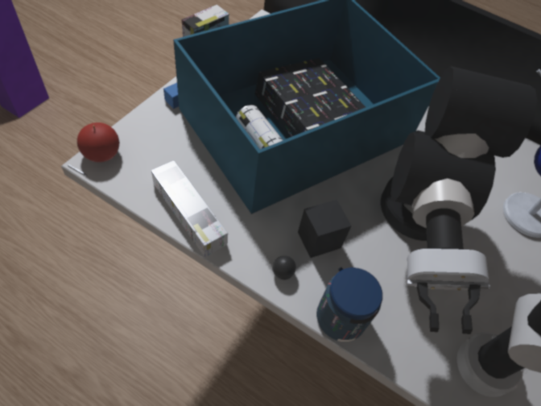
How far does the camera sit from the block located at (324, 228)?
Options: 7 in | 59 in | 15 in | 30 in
30 in
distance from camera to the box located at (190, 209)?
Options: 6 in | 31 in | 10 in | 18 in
31 in
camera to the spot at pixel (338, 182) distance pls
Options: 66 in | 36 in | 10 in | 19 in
36 in
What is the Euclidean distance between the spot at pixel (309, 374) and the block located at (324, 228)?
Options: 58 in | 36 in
36 in
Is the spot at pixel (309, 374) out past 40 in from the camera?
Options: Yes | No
Yes
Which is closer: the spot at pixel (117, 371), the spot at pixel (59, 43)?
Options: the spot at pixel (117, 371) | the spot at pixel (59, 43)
the spot at pixel (117, 371)
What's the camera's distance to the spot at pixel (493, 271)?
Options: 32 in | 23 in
32 in
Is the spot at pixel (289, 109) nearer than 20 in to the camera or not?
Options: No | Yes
No
